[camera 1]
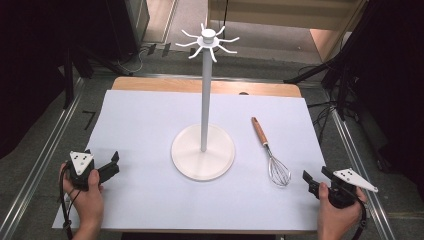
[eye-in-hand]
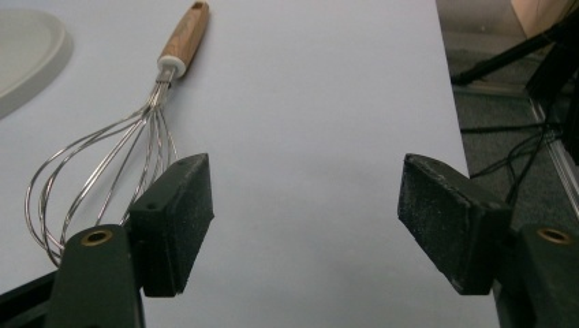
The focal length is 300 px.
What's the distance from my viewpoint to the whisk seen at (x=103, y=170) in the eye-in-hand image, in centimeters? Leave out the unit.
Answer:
17.5
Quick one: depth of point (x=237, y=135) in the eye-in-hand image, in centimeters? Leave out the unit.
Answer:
18.7
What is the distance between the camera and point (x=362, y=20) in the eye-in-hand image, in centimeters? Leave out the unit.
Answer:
26.9
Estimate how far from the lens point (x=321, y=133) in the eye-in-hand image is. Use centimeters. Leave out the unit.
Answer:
18.4
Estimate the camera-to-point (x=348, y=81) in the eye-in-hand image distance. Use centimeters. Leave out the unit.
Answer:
21.4
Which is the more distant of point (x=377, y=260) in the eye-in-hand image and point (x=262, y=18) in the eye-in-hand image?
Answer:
point (x=262, y=18) in the eye-in-hand image
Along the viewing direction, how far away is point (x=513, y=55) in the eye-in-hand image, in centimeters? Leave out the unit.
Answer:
105.5
